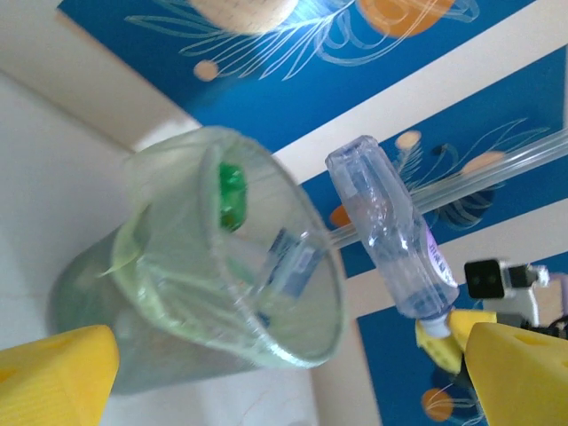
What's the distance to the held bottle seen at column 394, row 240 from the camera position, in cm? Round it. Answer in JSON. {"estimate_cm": 29}
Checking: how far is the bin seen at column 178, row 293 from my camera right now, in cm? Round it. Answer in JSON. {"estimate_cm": 29}
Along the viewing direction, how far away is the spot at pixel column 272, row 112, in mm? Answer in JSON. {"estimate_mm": 647}
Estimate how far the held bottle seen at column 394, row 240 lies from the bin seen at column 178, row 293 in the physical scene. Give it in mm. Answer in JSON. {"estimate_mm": 184}
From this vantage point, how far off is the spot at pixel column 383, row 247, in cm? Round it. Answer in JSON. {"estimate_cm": 30}
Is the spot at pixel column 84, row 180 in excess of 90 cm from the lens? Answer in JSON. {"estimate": false}
